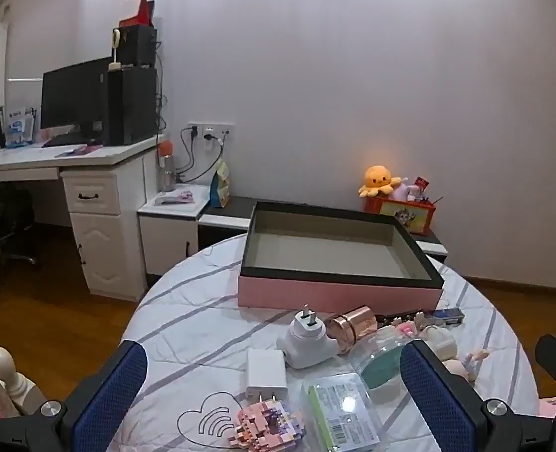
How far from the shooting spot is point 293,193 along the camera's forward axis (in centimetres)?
165.1

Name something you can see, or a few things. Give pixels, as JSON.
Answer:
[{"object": "clear box", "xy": [340, 417]}]

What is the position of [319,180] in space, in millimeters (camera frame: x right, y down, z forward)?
(220, -243, 1612)

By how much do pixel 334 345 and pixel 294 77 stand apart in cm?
140.7

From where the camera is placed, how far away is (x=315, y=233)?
593 mm

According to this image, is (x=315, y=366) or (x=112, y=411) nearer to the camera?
(x=112, y=411)

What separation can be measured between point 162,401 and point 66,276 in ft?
5.483

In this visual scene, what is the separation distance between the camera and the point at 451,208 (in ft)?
5.253

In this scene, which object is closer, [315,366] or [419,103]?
[315,366]

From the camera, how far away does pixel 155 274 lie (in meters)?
1.481

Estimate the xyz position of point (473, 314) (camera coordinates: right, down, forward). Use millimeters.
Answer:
(314, 133, 400)

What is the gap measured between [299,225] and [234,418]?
0.403 m

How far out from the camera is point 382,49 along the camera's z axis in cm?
130.7

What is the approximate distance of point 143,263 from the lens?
143.9 centimetres

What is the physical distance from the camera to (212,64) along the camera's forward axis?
1.400m

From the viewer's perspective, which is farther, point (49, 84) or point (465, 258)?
point (465, 258)

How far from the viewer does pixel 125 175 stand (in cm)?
118.8

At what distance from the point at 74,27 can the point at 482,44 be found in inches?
94.18
